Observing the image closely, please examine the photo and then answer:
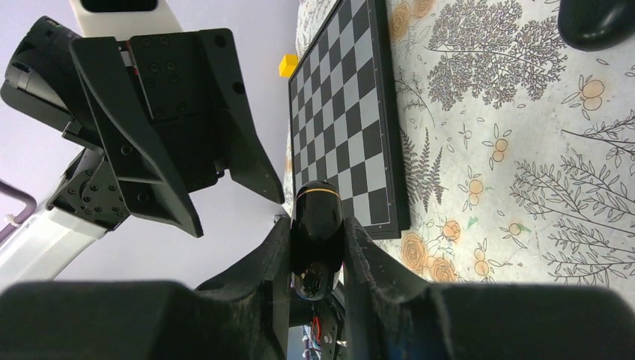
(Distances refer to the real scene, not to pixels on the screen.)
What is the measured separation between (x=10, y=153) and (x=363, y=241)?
0.748 metres

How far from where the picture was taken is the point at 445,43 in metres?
0.277

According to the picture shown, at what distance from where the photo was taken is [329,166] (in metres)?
0.449

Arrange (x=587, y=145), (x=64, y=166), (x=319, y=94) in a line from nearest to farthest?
1. (x=587, y=145)
2. (x=319, y=94)
3. (x=64, y=166)

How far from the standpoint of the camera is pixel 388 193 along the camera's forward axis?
0.320 m

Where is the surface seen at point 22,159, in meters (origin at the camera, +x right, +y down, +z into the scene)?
(-0.547, -0.045, 0.588)

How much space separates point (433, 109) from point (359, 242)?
22.2 centimetres

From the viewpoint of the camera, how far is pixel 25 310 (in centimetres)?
3.2

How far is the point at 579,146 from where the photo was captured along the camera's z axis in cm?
18.0

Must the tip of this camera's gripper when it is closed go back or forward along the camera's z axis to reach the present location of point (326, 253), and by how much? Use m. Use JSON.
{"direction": "back", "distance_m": 0.020}

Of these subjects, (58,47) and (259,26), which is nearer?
(58,47)

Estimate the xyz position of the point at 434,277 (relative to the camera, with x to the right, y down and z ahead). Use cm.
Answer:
(10.2, 8.3, 28.7)

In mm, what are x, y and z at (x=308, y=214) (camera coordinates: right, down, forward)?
(-5, 12, 133)

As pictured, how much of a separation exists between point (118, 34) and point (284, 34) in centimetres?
56.1

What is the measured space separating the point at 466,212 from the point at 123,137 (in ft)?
0.803

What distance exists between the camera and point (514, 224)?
0.217 metres

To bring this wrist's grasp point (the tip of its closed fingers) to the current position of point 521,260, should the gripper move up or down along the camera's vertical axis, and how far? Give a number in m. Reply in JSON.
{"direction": "down", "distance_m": 0.032}

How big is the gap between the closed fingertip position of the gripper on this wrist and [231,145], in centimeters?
9.0

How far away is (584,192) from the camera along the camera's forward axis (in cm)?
17.8

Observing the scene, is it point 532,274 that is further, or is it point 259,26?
point 259,26

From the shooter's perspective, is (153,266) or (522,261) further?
(153,266)

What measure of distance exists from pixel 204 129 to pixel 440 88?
0.655 feet

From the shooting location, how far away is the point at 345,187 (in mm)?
406

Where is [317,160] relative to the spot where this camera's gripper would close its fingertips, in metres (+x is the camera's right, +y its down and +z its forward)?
(-0.004, -0.053, 0.343)

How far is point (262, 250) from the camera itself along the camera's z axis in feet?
0.330

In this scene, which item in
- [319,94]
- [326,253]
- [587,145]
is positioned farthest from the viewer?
[319,94]

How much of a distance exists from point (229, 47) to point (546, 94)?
201 millimetres
